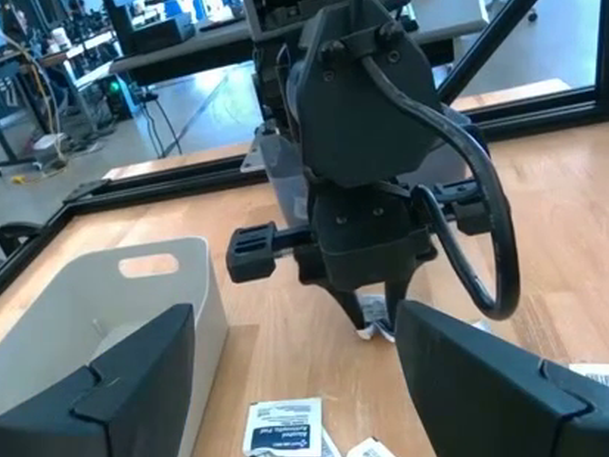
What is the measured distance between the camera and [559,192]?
476 millimetres

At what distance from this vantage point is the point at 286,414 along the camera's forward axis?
0.311 m

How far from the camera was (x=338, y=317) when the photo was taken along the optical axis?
38.7 cm

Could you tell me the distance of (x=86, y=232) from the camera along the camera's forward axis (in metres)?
0.644

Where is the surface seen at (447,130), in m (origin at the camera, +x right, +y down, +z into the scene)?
(0.055, -0.038, 0.195)

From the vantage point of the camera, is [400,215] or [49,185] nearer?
[400,215]

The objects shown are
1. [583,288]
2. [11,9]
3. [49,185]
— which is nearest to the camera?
[583,288]

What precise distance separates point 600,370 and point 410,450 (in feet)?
0.399

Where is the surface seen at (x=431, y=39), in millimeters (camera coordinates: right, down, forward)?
(236, -359, 939)

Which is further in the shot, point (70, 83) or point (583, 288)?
point (70, 83)

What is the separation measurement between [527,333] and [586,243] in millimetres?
116

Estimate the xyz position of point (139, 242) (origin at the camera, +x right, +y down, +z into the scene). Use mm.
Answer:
(-207, 18, 578)

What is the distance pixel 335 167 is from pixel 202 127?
3.231 m

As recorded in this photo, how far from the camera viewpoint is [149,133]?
3.778 m

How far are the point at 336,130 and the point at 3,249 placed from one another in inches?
24.98

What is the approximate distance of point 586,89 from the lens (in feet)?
1.973

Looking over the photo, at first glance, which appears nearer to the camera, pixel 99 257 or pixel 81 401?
pixel 81 401

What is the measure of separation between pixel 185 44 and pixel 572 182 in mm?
812

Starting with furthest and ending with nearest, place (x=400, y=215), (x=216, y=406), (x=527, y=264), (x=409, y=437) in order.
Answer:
(x=527, y=264), (x=216, y=406), (x=409, y=437), (x=400, y=215)

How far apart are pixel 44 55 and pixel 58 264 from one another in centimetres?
430.2

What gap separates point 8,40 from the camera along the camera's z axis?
12.349 ft

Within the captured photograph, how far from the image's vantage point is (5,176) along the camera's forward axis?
380.9 cm

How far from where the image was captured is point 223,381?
35.2cm
